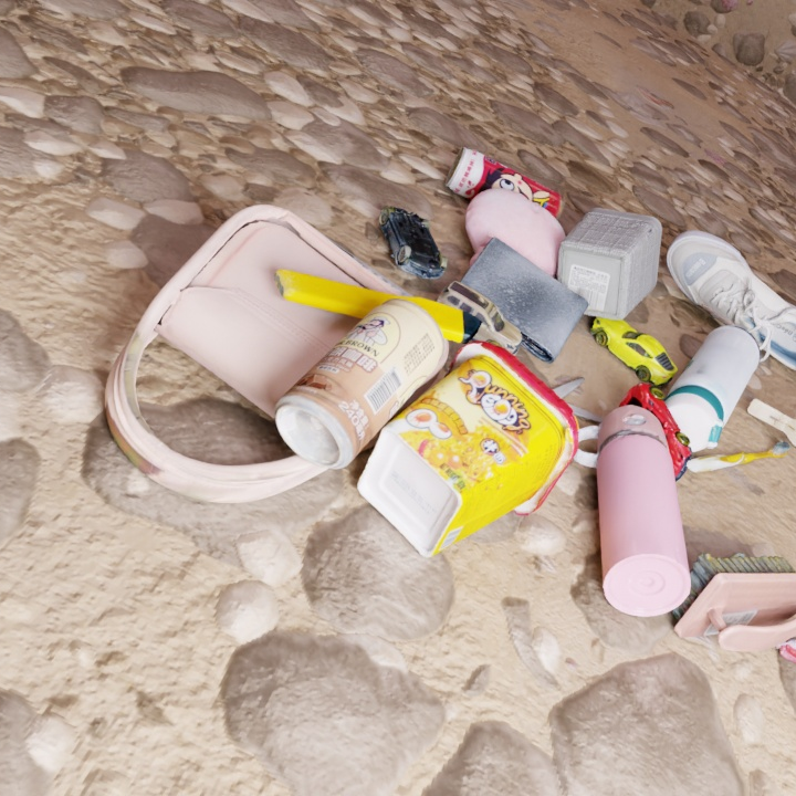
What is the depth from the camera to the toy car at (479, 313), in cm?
94.6
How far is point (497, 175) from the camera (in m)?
1.15
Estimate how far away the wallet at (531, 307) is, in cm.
100.4
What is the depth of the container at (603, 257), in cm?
110.0
